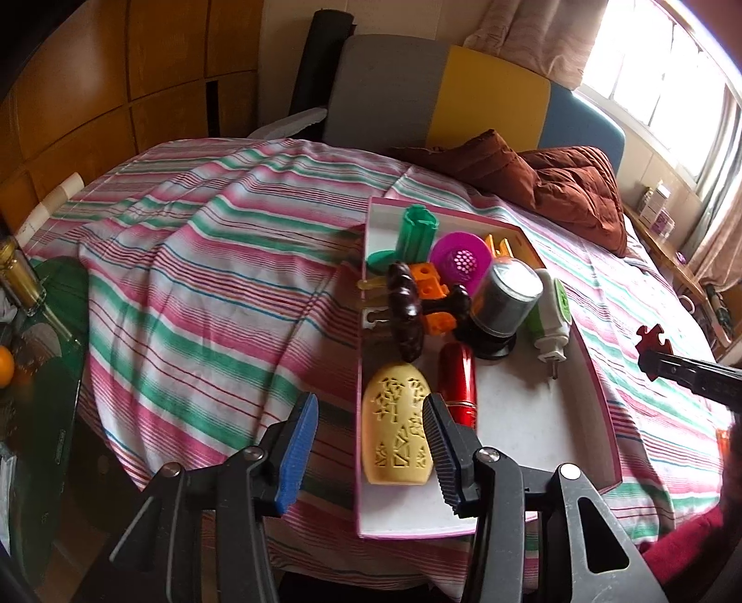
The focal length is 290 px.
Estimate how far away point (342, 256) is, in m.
0.26
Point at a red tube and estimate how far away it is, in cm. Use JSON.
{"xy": [457, 381], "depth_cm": 16.7}
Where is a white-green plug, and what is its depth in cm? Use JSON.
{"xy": [552, 320], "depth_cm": 19.1}
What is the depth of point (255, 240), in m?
0.27
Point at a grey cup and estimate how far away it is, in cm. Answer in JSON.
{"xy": [506, 302], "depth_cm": 17.3}
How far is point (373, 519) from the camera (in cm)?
13.0
